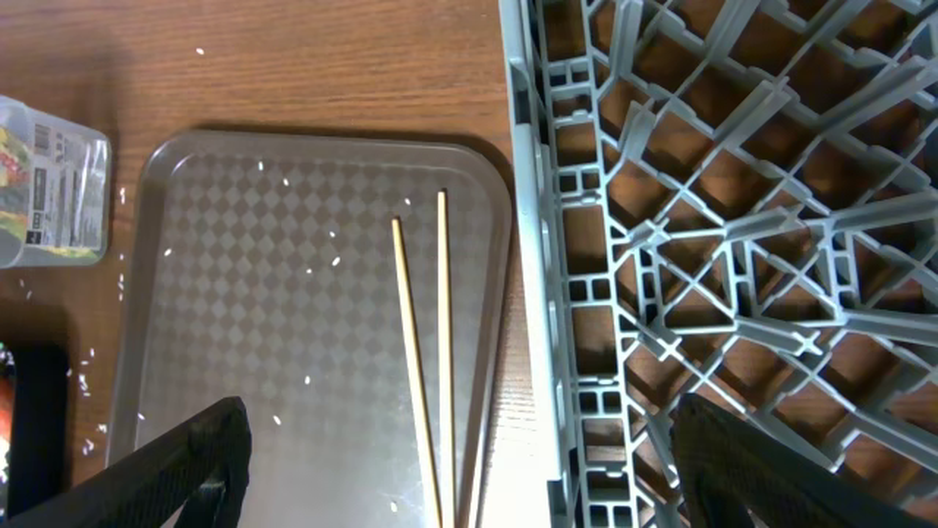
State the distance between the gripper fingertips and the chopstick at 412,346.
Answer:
about 231 millimetres
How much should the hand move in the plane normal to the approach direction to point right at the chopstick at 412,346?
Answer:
36 millimetres left; 115 millimetres down
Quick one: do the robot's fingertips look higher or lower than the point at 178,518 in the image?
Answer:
higher
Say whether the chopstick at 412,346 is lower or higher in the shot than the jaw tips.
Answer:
higher
